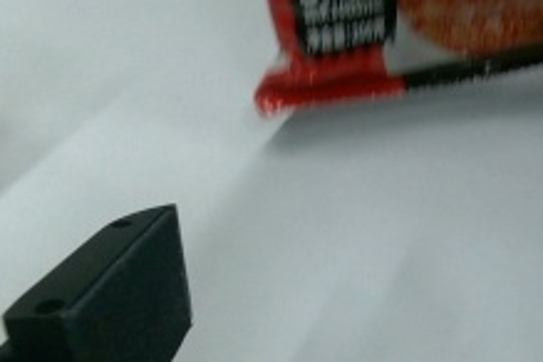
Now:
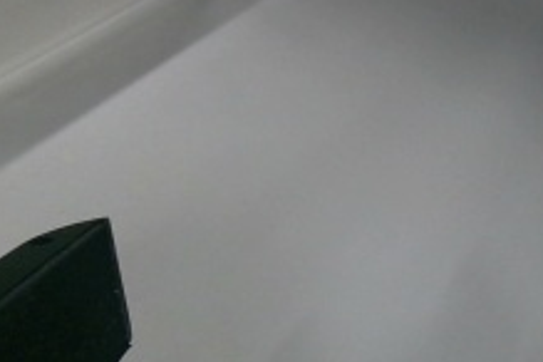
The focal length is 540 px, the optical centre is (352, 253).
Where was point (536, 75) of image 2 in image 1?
[394, 193]
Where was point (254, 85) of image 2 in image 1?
[52, 264]
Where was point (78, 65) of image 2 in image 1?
out of view
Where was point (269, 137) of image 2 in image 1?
hidden
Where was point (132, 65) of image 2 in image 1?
out of view
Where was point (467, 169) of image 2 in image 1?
[316, 343]
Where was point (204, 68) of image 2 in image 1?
out of view
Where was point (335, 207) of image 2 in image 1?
out of view
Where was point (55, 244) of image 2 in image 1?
on the gripper
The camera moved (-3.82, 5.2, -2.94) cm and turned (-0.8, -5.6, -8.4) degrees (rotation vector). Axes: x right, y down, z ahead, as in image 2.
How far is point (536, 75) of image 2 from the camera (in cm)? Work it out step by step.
Same point in image 1: (394, 193)
Lens distortion: small
Corrected for the turn = (394, 193) rotated by (0.8, 5.6, 8.4) degrees = (457, 195)
Shift in y = 195 - 75 = 120 px
Pixels from centre = 195 - 253 = -58 px
Depth = (focal length · move down - pixels from centre · move ahead) / shift = (540 · 5.2 - (-58) · (-2.94)) / 120 = (2808 - 170.52) / 120 = 2637.48 / 120 = 22.0 cm
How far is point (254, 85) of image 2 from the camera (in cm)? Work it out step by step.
Same point in image 1: (52, 264)
Lens distortion: small
Corrected for the turn = (52, 264) rotated by (0.8, 5.6, 8.4) degrees = (120, 218)
Shift in x = 120 - 254 = -134 px
Pixels from centre = 120 - 352 = -232 px
Depth = (focal length · move right - pixels from centre · move ahead) / shift = (540 · (-3.82) - (-232) · (-2.94)) / (-134) = (-2062.8 - 682.08) / (-134) = -2744.88 / (-134) = 20.5 cm
